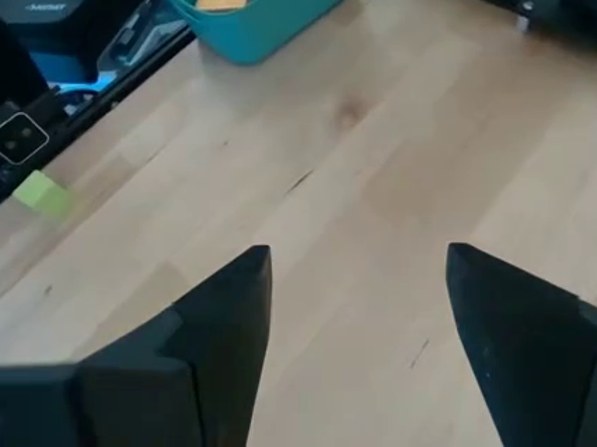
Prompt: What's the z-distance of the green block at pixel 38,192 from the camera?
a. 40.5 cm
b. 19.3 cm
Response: a

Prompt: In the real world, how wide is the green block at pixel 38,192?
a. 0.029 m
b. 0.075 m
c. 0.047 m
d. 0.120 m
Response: a

